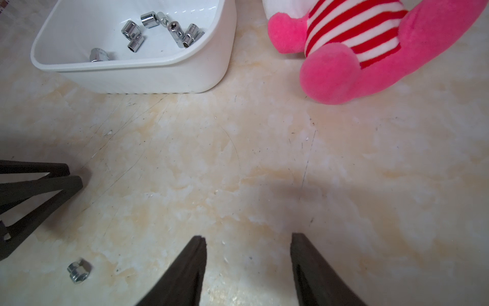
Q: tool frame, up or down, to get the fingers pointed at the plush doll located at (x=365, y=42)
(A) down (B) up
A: (B) up
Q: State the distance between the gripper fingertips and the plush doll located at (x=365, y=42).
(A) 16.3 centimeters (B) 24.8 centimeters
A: (A) 16.3 centimeters
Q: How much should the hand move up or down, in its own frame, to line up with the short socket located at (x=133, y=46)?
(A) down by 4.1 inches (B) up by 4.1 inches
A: (B) up by 4.1 inches
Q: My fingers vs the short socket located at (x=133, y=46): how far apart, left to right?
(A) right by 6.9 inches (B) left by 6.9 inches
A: (B) left by 6.9 inches
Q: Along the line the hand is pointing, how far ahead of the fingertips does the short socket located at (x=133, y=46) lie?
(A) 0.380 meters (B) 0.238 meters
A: (B) 0.238 meters
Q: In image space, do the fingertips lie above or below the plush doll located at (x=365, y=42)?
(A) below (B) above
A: (A) below
